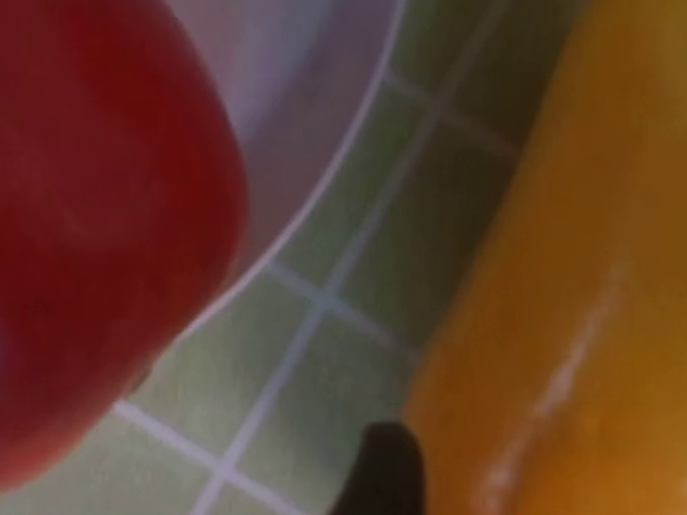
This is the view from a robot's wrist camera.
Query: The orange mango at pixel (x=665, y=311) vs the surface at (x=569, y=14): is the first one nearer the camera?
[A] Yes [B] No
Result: A
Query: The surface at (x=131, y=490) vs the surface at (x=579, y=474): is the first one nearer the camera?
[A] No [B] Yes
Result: A
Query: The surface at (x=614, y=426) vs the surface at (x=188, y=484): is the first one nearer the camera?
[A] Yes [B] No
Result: A
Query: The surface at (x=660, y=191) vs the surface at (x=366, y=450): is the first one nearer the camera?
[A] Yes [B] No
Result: B
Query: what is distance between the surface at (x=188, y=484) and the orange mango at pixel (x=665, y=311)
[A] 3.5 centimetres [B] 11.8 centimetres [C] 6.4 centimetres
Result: B
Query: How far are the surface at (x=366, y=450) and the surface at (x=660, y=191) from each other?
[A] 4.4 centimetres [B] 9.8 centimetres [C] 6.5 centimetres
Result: C
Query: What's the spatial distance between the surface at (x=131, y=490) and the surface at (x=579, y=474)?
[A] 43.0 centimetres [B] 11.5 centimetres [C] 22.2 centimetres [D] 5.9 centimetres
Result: B
